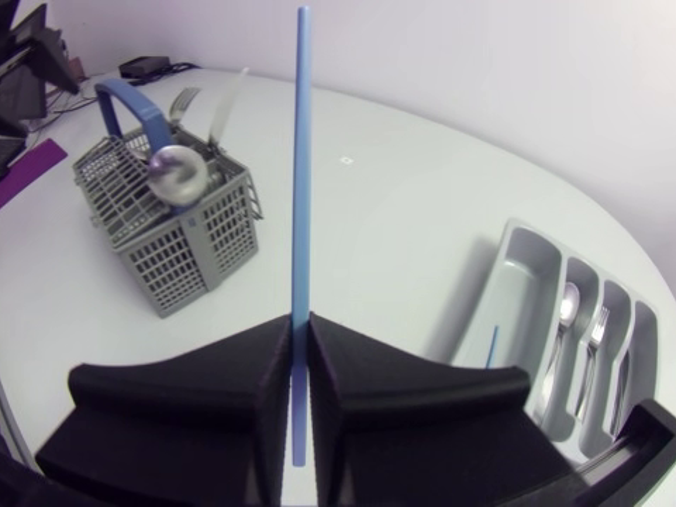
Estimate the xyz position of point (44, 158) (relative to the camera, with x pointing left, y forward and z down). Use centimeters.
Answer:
(74.3, 53.1, -23.6)

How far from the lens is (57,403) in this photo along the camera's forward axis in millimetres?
215

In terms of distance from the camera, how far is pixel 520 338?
31.1cm

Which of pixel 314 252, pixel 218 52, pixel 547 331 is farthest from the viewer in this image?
pixel 218 52

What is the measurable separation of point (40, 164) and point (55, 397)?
2.141 ft

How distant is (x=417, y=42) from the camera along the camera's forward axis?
553 mm

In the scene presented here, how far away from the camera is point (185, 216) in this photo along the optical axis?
245 mm

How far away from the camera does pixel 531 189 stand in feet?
1.646

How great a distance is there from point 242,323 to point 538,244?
35.9 cm

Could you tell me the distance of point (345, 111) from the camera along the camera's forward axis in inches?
25.38

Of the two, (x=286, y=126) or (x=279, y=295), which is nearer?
(x=279, y=295)

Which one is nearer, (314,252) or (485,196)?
(314,252)

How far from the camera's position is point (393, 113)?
653mm

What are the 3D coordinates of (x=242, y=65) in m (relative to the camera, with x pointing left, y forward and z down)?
(0.278, 0.821, -0.572)

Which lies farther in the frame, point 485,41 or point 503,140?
point 503,140

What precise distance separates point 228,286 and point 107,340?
0.158 meters

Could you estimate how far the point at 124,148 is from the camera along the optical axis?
12.07 inches

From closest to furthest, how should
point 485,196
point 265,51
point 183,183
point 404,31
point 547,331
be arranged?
point 183,183 → point 547,331 → point 485,196 → point 404,31 → point 265,51

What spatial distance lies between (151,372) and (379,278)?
32.8 centimetres

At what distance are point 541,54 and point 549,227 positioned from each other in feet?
1.086

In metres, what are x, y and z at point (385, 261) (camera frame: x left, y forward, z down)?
(-0.056, 0.378, 0.009)

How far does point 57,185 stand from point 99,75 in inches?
42.34

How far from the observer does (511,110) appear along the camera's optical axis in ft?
1.782
